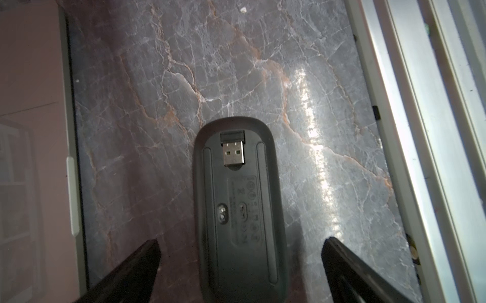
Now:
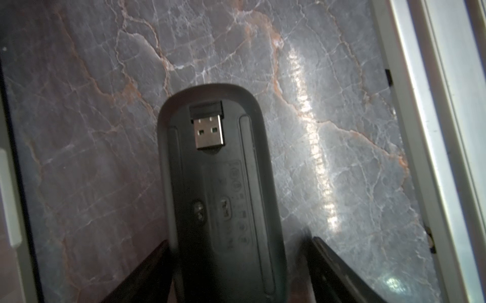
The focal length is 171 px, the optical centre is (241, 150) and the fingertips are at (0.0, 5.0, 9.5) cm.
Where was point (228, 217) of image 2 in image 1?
[244, 219]
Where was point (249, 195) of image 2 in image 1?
[261, 203]
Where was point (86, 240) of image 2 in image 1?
[127, 234]
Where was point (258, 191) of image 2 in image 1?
[268, 200]
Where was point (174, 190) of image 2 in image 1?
[206, 195]
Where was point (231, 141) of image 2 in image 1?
[250, 161]
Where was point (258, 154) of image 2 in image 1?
[270, 172]
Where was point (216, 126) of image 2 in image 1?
[239, 149]
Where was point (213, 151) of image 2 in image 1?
[235, 168]
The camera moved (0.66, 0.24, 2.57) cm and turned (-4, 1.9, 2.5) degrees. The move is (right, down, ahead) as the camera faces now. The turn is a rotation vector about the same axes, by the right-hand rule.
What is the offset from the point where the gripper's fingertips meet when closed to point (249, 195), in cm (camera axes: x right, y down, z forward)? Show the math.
Match in image 1: (261, 203)
Lens distortion: small
With the camera's turn undone = (261, 203) rotated by (4, -1.9, -2.5) degrees = (257, 189)
Disparity in x = 257 − 249 = 8 px, too small to triangulate
Depth by eye ≈ 7.6 cm
Right of the camera = (x − centre x) × depth / focal length = (249 − 241) × 7.6 / 171 = 0.4 cm
Down from the camera = (y − centre y) × depth / focal length = (195 − 150) × 7.6 / 171 = 2.0 cm
From the fingertips = (right, down, depth) − fingertips = (0.4, 2.0, 7.6) − (0.0, 5.0, 9.5) = (0.4, -3.0, -1.9) cm
Is that point where the fingertips would close? no
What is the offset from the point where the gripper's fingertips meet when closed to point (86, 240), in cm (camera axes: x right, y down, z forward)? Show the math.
Match in image 1: (127, 234)
Lens distortion: small
With the camera's turn undone = (127, 234) rotated by (4, -1.9, -2.5) degrees = (126, 226)
Disparity in x = 126 − 86 = 40 px
Pixels from centre = 126 − 241 = -115 px
Depth = (focal length × move right − pixels from centre × move ahead) / disparity = (171 × 0.66 − (-115) × 2.57) / 40 = (112.86 − (-295.55)) / 40 = 408.41 / 40 = 10.2 cm
Right of the camera ≈ -9.3 cm
Down from the camera ≈ 5.1 cm
From the fingertips = (right, down, depth) − fingertips = (-9.3, 5.1, 10.2) − (0.0, 5.0, 9.5) = (-9.3, 0.1, 0.7) cm
Is that point where the fingertips would close? no
